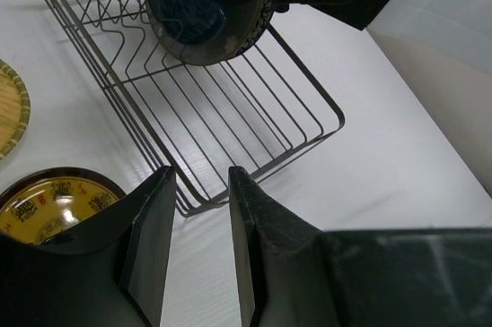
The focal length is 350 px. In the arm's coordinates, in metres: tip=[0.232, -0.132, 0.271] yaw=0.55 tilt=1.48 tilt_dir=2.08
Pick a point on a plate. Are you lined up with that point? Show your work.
Plate: at (51, 200)
Where the gripper would land, going straight down: (112, 281)
Gap right in the image: about -0.076 m
Gap up in the image: about 0.076 m
Image right, in the arm's axes = (cos(yaw), sin(yaw)) = (cos(0.55), sin(0.55)) = (0.853, 0.523)
Image up, in the arm's axes = (-sin(yaw), cos(yaw)) = (-0.523, 0.853)
Move = gap right * image right + gap up * image up = -0.076 * (0.853, 0.523) + 0.076 * (-0.523, 0.853) = (-0.105, 0.025) m
New position = tip + move = (0.232, -0.132) + (-0.105, 0.025) = (0.127, -0.107) m
Length of the move = sqrt((-0.105)^2 + 0.025^2) = 0.108 m
Lined up (within 0.02 m)? 0.108 >= 0.02, so no
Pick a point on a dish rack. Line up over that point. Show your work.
Dish rack: at (252, 110)
Where the gripper would land, going straight down: (112, 281)
Gap right in the image: about 0.176 m
Gap up in the image: about 0.265 m
Image right, in the arm's axes = (cos(yaw), sin(yaw)) = (cos(0.55), sin(0.55)) = (0.853, 0.523)
Image up, in the arm's axes = (-sin(yaw), cos(yaw)) = (-0.523, 0.853)
Move = gap right * image right + gap up * image up = 0.176 * (0.853, 0.523) + 0.265 * (-0.523, 0.853) = (0.012, 0.318) m
New position = tip + move = (0.232, -0.132) + (0.012, 0.318) = (0.244, 0.186) m
Length of the move = sqrt(0.012^2 + 0.318^2) = 0.318 m
Lined up before the move (within 0.02 m)? 0.318 >= 0.02, so no
